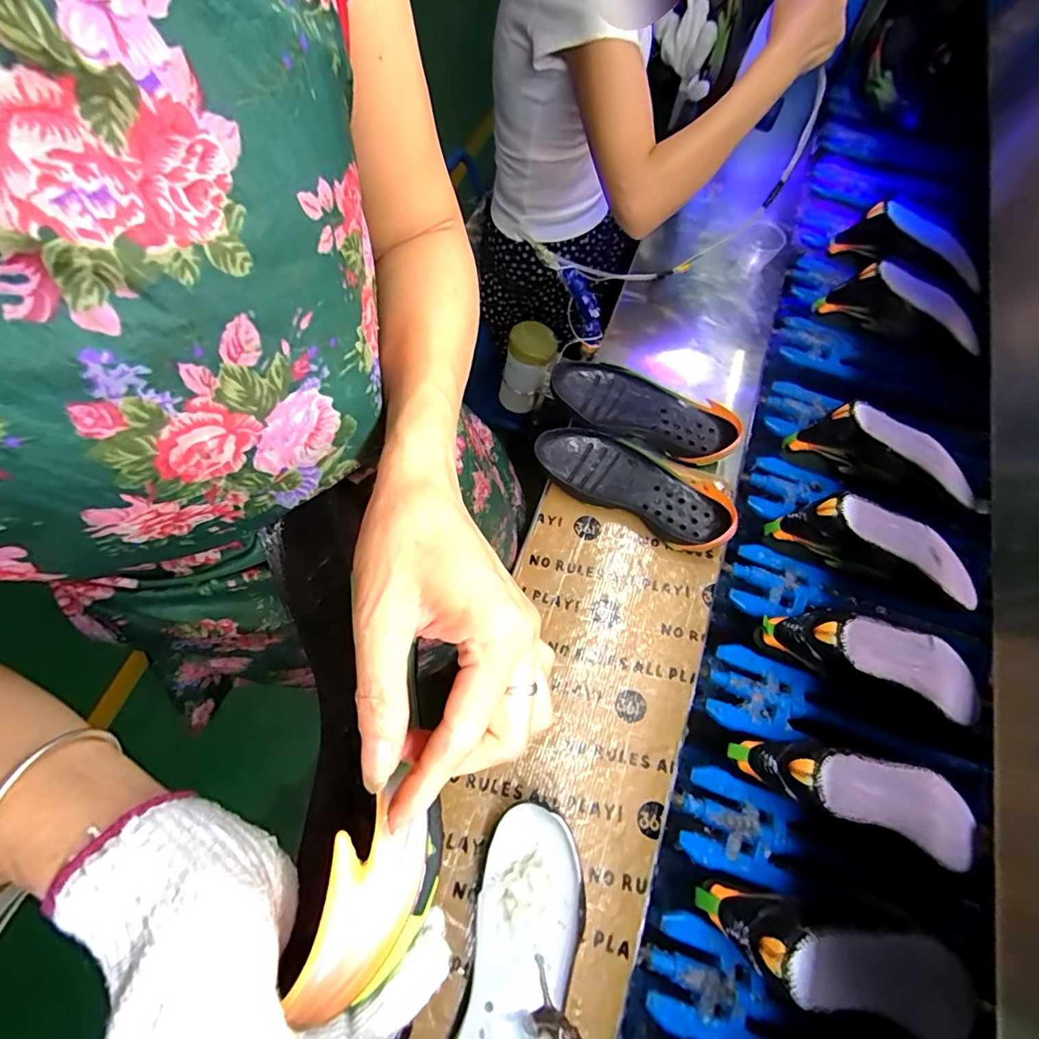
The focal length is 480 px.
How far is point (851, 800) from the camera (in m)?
0.458
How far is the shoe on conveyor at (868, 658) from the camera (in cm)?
54.8
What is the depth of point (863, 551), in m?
0.566
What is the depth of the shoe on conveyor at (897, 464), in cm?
66.2
